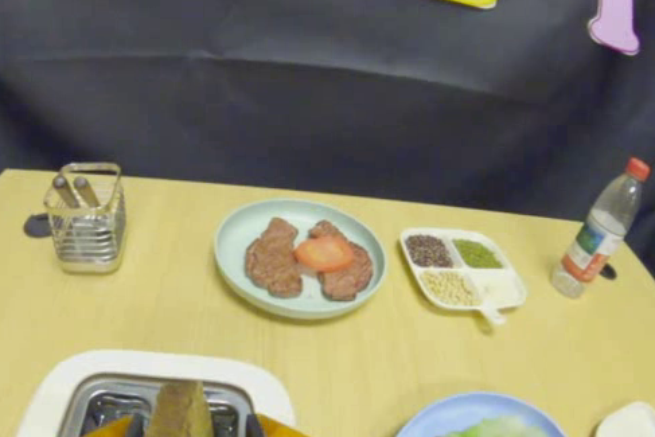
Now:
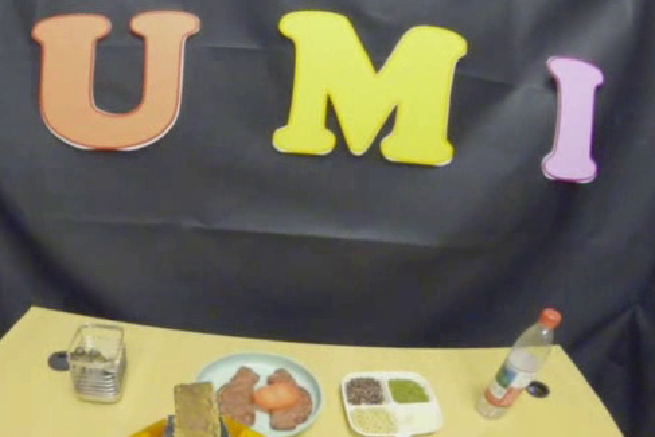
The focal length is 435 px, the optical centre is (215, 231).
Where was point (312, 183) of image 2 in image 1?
[343, 13]
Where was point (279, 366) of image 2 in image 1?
[320, 217]
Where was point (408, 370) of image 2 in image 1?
[471, 230]
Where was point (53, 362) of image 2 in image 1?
[29, 228]
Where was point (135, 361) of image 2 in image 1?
[136, 216]
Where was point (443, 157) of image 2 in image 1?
[487, 0]
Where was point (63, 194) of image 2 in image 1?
[43, 34]
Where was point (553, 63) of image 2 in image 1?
out of view
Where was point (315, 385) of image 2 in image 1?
[371, 240]
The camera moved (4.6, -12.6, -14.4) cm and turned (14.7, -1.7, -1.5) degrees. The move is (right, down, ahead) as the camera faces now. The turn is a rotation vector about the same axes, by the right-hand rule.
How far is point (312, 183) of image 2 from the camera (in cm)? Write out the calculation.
In image 1: (343, 13)
Lens distortion: too large to triangulate
Estimated depth: about 79.3 cm
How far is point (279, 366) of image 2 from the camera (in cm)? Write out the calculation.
In image 1: (320, 217)
Lens distortion: too large to triangulate
Estimated depth: about 66.9 cm
